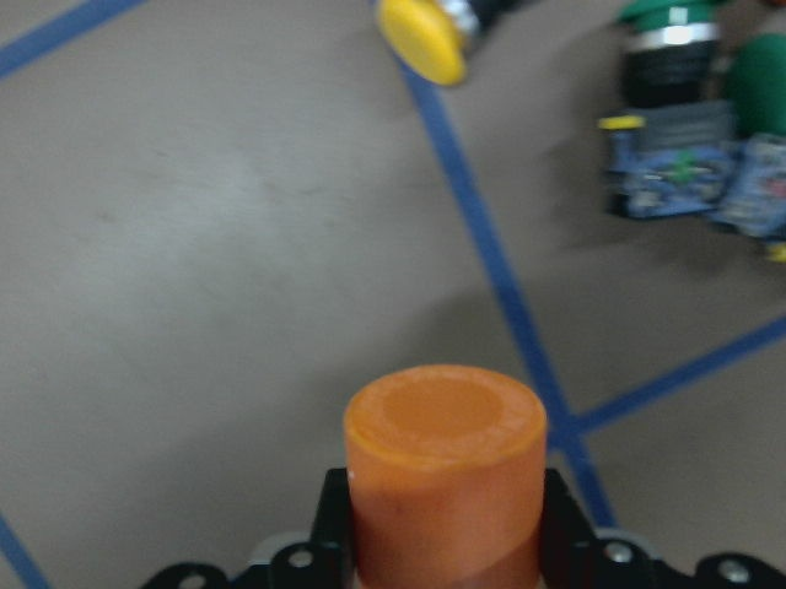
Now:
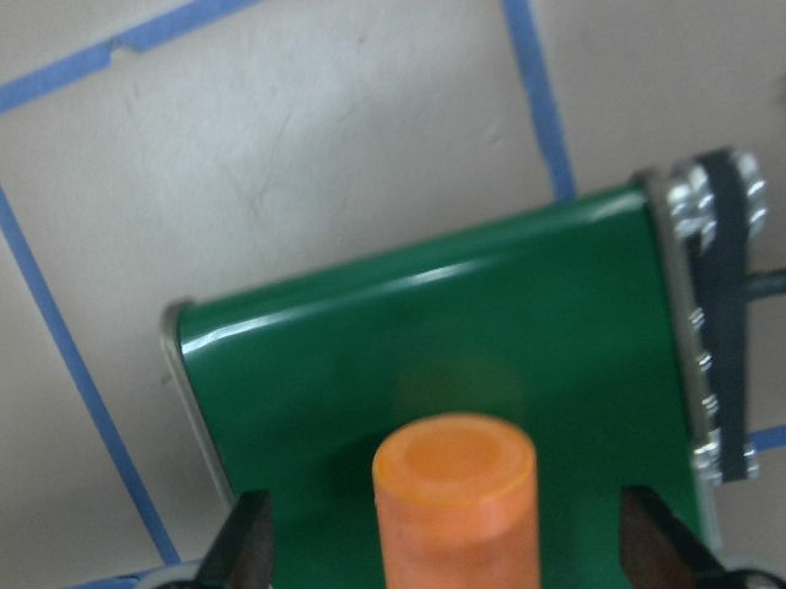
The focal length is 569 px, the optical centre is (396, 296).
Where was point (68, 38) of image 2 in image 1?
out of view
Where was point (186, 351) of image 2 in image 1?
out of view
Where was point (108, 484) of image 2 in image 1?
out of view
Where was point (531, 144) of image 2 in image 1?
out of view
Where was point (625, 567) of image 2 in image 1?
on the gripper
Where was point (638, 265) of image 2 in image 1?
out of view
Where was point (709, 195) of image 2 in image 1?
out of view
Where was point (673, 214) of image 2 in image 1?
out of view
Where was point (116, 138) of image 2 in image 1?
out of view
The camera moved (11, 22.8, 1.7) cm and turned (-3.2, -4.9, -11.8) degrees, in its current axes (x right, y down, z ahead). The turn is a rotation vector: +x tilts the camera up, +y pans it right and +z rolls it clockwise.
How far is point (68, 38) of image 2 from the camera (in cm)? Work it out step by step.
Same point in image 1: out of view, so can't triangulate
Estimated depth ≈ 23.4 cm
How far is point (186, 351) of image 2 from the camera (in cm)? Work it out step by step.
Same point in image 1: out of view, so can't triangulate
Estimated depth ≈ 18.2 cm
